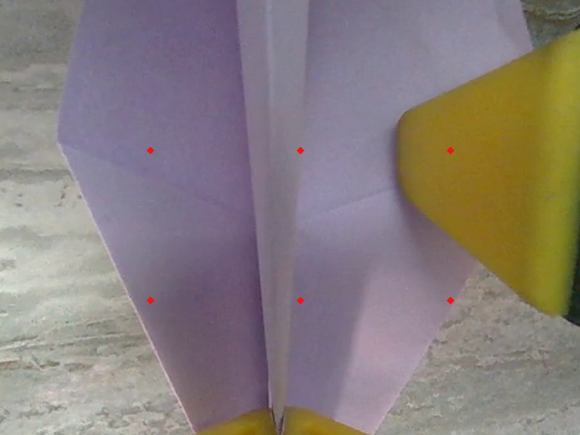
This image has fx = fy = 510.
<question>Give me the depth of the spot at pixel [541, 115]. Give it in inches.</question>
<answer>2.4</answer>
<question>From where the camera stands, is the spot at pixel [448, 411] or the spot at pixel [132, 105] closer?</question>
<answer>spot at pixel [132, 105]</answer>
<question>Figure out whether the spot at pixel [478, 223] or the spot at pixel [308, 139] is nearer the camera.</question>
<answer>spot at pixel [478, 223]</answer>
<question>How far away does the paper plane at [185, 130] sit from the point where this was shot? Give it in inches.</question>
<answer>4.0</answer>
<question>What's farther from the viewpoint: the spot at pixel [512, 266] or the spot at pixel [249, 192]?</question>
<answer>spot at pixel [249, 192]</answer>
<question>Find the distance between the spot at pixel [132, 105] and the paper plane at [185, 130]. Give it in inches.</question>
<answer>0.4</answer>
